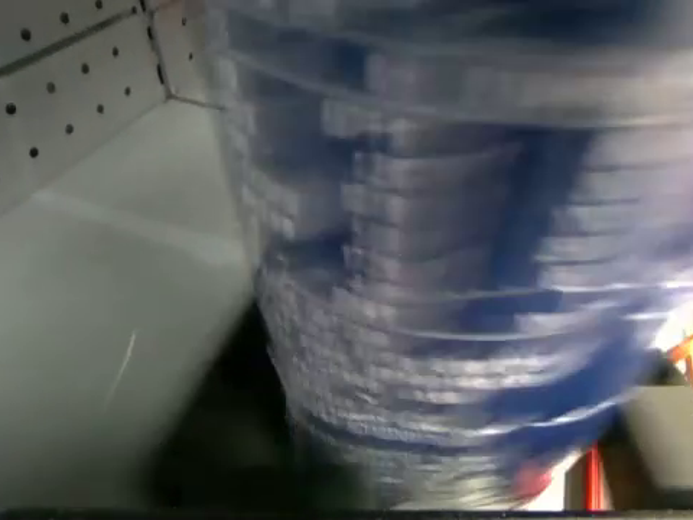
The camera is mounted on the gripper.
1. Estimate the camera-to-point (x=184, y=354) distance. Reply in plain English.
Looks like 19.9 centimeters.
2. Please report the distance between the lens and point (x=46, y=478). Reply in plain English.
I'd estimate 16.5 centimeters.
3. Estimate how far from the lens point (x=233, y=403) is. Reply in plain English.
That's 18.8 centimeters.
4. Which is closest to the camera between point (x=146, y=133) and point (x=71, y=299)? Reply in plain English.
Point (x=71, y=299) is closer.
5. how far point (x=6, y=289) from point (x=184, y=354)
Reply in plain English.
It comes to 8.7 centimeters.
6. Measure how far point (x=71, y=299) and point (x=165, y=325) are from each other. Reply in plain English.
Estimated: 4.4 centimeters.
